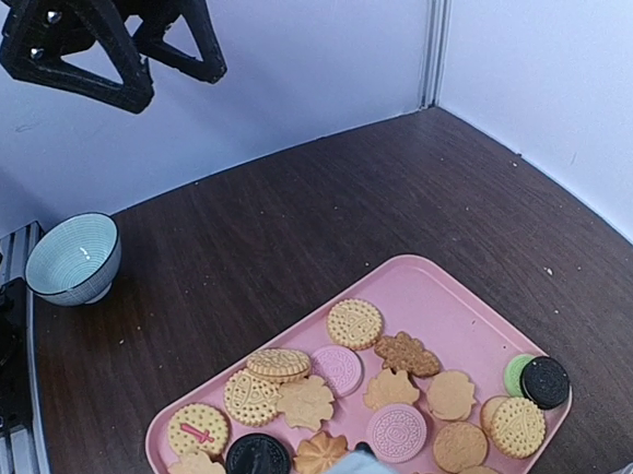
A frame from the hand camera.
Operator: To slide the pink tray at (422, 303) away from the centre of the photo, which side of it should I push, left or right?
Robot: Left
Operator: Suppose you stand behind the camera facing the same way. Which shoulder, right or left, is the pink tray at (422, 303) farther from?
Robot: Left
